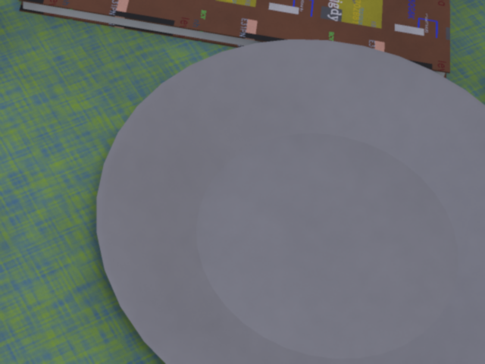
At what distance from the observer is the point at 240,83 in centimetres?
58.8

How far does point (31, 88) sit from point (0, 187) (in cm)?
6.7

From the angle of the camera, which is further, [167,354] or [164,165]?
[164,165]

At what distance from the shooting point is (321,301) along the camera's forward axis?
1.739ft

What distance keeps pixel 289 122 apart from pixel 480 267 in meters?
0.127

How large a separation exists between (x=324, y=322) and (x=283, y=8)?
20.3 centimetres

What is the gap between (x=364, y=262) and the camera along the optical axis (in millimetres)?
546

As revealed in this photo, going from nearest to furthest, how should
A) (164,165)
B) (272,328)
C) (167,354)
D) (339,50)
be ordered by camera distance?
(167,354) < (272,328) < (164,165) < (339,50)

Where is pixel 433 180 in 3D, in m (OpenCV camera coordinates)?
(0.101, -0.001, 0.580)

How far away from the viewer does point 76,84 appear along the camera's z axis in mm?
595

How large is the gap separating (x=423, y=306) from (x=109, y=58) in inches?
8.73

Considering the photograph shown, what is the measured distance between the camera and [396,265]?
21.55 inches

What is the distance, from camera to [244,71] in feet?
1.934

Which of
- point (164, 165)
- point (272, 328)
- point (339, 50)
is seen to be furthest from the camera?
point (339, 50)

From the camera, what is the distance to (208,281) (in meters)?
0.528

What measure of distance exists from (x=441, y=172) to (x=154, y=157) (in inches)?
6.05

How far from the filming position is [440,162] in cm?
58.4

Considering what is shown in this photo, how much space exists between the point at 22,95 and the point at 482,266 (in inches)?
10.16

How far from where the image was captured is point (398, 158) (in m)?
0.588

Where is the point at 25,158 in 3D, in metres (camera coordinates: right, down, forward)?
(-0.112, -0.012, 0.562)

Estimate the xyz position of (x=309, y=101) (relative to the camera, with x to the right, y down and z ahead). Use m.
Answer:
(0.037, -0.044, 0.595)

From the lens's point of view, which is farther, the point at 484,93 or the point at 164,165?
the point at 484,93

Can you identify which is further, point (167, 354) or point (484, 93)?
point (484, 93)
